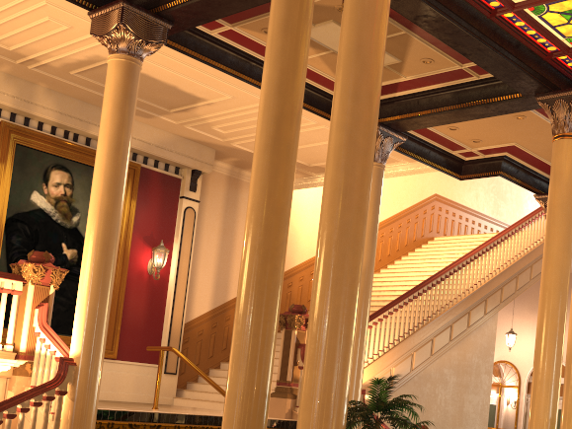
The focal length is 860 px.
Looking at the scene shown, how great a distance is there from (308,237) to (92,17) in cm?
960

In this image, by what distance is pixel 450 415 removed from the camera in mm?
16000

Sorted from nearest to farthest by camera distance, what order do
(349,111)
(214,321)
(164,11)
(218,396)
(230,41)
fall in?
(349,111) → (164,11) → (230,41) → (218,396) → (214,321)

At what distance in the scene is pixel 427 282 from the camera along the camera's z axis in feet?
51.2

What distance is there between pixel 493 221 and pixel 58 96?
1375 centimetres

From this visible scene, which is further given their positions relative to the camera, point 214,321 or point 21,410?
point 214,321

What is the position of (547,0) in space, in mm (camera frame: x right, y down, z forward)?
(2654, -2188, 8948)

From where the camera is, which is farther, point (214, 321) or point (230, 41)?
point (214, 321)

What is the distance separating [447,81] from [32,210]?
22.7ft

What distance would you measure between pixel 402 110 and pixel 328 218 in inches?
251

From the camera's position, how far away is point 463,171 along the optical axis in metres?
15.0

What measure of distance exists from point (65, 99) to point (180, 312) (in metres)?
4.19

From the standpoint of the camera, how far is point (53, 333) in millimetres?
9939

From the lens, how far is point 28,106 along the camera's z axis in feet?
46.2

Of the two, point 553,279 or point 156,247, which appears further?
point 156,247

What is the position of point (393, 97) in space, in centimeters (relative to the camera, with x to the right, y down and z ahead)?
(150, -164, 1233)

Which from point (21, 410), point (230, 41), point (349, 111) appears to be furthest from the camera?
point (230, 41)

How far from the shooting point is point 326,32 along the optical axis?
10.6m

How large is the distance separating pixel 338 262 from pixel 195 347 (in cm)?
1089

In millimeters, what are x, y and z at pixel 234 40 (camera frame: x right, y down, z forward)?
(-641, -2121, 11221)

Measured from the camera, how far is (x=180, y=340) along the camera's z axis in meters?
16.0

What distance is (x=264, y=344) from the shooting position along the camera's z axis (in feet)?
21.8

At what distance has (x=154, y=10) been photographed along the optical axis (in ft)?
33.0
